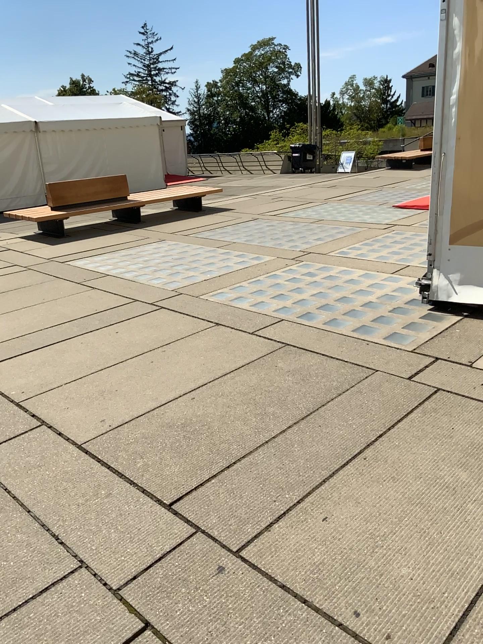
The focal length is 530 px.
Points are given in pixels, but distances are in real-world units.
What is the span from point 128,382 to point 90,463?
901 mm

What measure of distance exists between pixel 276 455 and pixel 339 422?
46 centimetres

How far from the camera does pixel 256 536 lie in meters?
2.09

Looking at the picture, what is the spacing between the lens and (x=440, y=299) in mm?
4305

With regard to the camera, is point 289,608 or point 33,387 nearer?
point 289,608

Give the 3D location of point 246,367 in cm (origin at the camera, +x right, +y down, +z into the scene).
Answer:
(4, 36, 363)

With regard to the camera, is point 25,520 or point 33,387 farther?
point 33,387

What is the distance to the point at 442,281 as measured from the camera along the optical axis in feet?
14.0

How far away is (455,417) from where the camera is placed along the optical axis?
2857 mm

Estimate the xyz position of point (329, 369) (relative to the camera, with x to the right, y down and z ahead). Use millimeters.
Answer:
(588, 362, 3529)

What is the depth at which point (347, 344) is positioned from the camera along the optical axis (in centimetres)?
393

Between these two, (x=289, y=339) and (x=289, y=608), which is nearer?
(x=289, y=608)

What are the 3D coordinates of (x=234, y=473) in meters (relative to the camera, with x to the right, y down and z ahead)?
(-0.03, 0.73, 2.49)

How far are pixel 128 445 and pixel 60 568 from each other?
0.83 metres

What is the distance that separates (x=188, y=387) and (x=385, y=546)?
1.67m

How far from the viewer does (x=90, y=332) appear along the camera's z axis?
4504 mm

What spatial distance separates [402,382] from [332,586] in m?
1.69

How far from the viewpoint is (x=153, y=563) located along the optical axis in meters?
1.99

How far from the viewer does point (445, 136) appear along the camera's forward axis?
3932 mm

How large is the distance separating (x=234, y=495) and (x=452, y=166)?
2.96 metres

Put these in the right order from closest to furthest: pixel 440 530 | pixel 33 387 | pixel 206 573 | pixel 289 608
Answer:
pixel 289 608, pixel 206 573, pixel 440 530, pixel 33 387

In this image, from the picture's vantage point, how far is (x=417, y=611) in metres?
1.72

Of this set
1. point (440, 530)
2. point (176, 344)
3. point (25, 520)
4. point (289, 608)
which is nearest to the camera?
point (289, 608)
